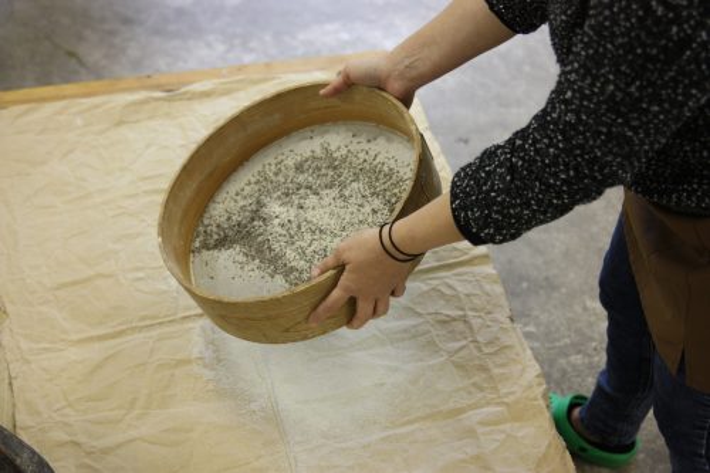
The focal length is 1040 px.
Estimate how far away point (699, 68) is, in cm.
98.6
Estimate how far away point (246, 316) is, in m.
1.269
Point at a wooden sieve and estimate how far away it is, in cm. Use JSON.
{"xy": [235, 154], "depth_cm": 150.8}
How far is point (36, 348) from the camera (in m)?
1.530
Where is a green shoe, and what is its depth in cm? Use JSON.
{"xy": [580, 441], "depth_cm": 168.3}
